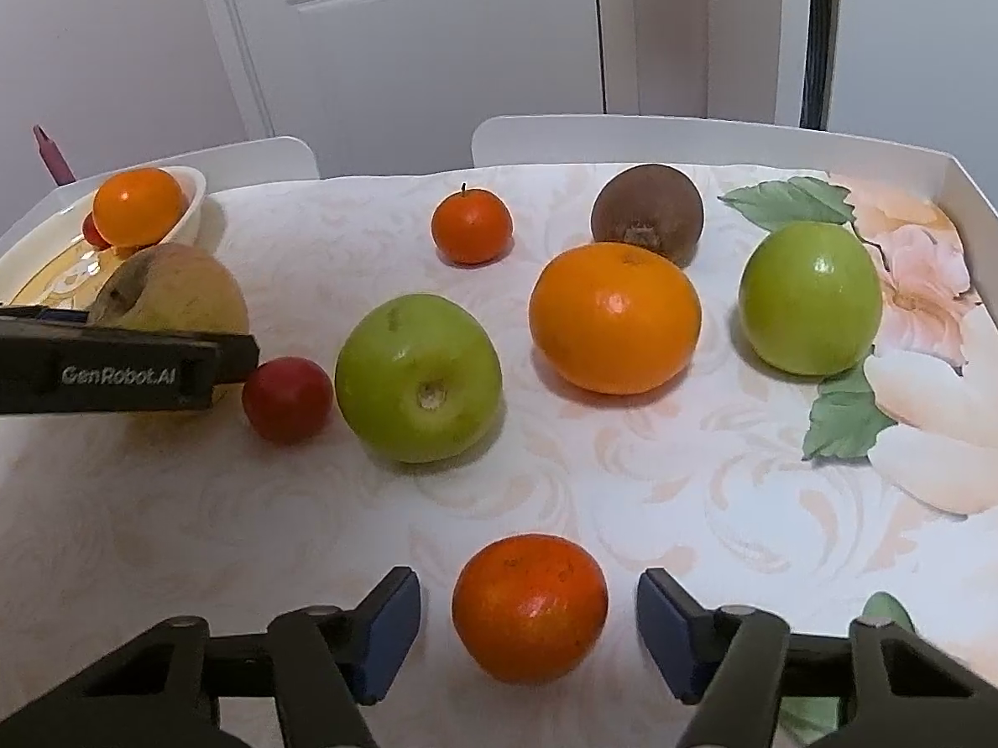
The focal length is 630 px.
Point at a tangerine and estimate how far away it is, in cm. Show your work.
Position in the image: (530, 608)
Edge pixels: (451, 609), (608, 609)
Apparent span = 608 - 451 = 157 px
True span ≈ 3.4 cm
Distance from the camera = focal length · true span / apparent span = 630 · 3.4 / 157 = 13.6 cm
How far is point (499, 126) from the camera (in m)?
0.31
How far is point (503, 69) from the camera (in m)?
1.05
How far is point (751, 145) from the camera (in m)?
0.29
